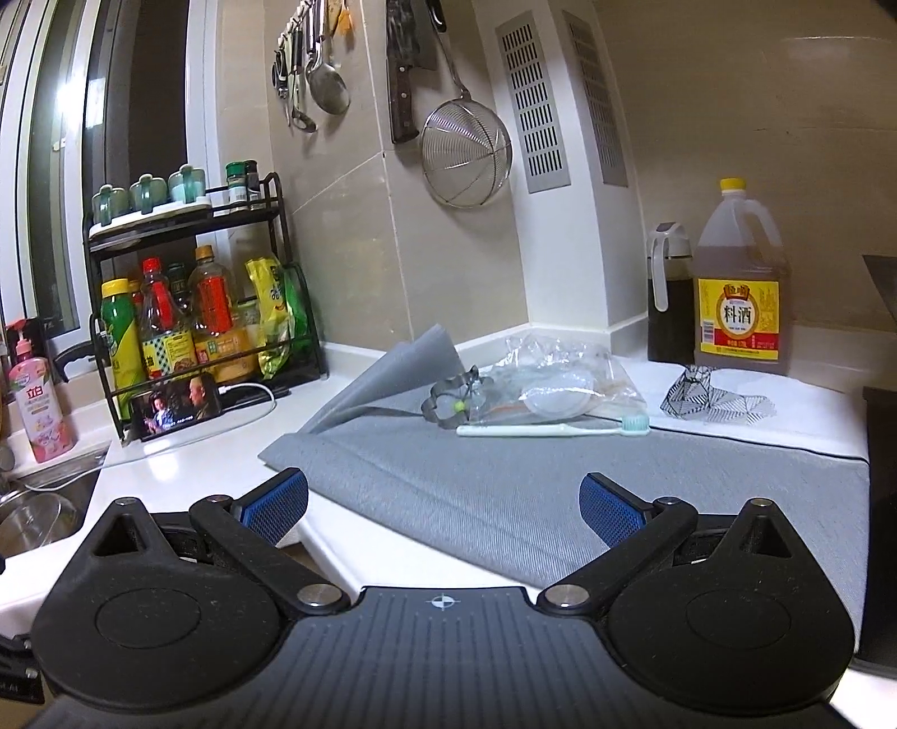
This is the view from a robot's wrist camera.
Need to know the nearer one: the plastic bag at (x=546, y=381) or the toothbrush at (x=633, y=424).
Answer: The toothbrush.
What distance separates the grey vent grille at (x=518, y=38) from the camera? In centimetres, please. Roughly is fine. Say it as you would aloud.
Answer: Forty-nine centimetres.
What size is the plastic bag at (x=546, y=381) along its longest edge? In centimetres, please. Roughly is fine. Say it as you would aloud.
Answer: Seventeen centimetres.
